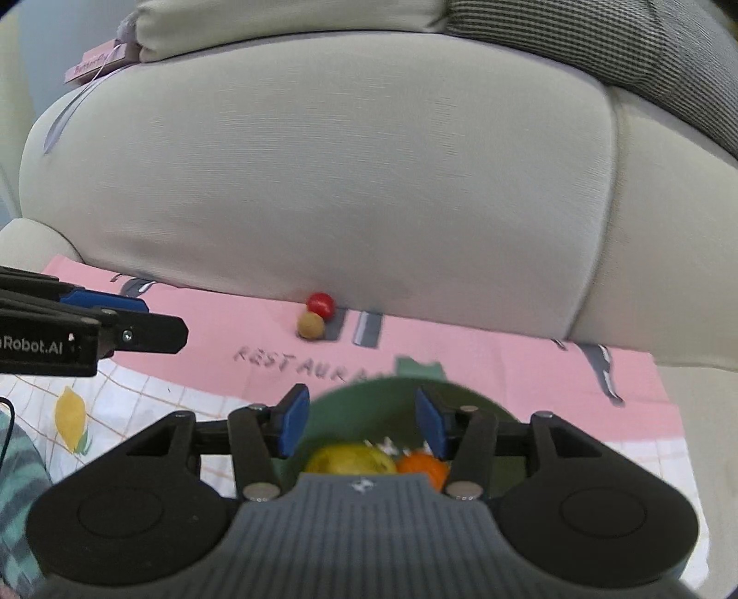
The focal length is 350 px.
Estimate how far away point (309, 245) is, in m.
0.352
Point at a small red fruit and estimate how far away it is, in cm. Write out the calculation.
Location: (321, 304)
Edges: (309, 297), (334, 312)
Size in the image = sqrt((334 - 309)**2 + (312 - 297)**2) = 29 px
Real size ~ 3.1 cm
Depth = focal length * real size / size in the image = 350 * 3.1 / 29 = 37.4 cm
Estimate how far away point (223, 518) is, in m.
0.048
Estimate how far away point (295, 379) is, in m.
0.307
